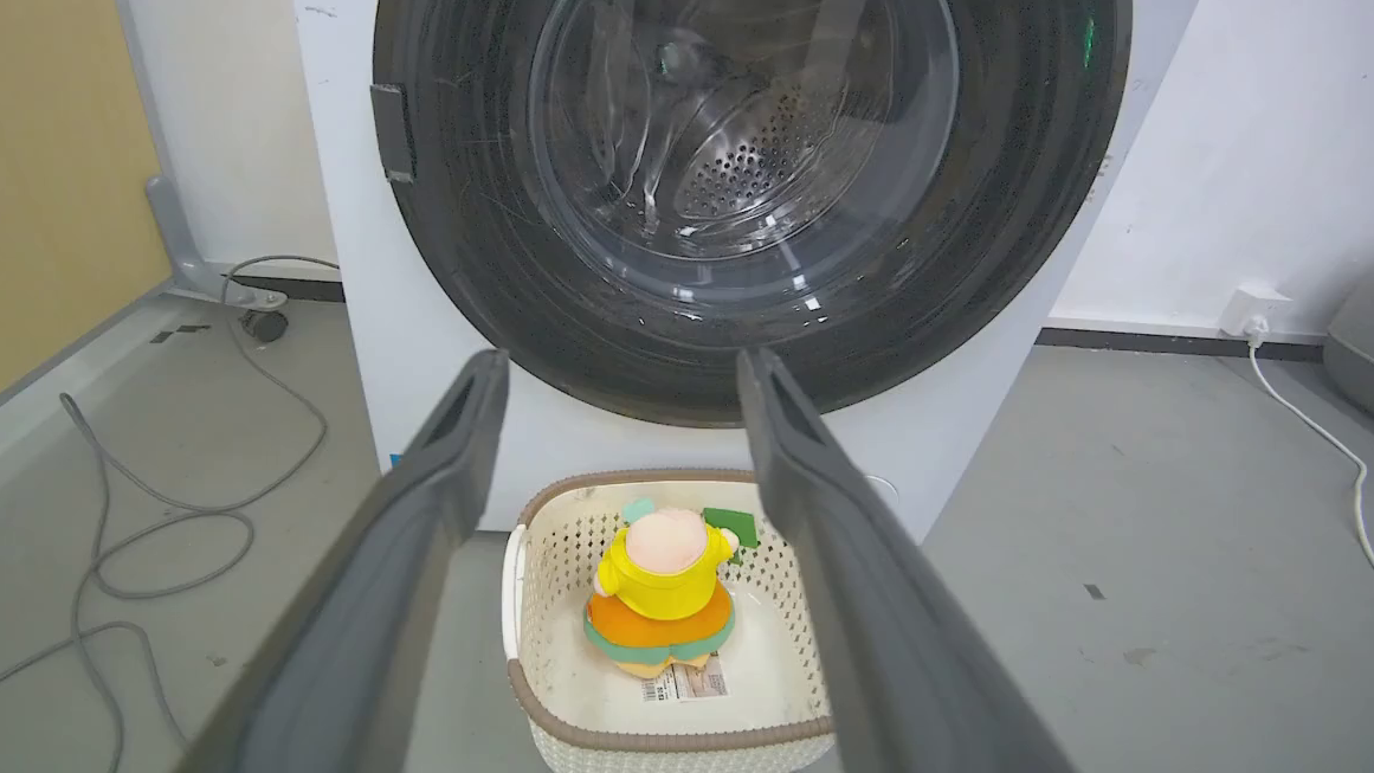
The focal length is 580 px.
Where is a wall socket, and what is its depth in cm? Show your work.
Pixel: (1258, 301)
Opposite edges: (1238, 337), (1268, 287)
Span in the image = √((1268 - 1238)² + (337 - 287)²) = 58 px
Real span ≈ 11.0 cm
Depth = focal length · real span / span in the image = 580 · 11.0 / 58 = 110.0 cm
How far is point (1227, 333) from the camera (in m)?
1.135
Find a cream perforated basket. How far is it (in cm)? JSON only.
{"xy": [763, 662], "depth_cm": 57.0}
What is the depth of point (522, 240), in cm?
44.5
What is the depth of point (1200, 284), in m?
1.091
